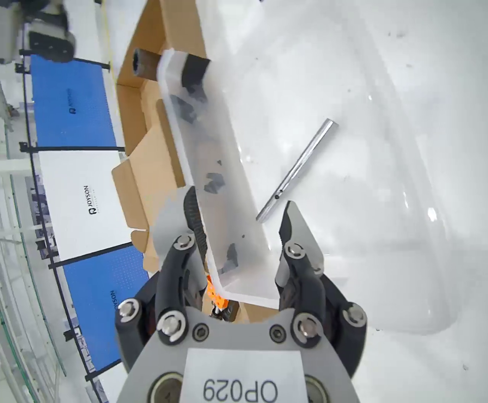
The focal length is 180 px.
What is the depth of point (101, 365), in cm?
203.5
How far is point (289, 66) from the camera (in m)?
0.21
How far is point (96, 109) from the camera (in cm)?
249.9
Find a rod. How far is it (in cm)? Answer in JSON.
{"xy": [297, 170], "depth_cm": 20.9}
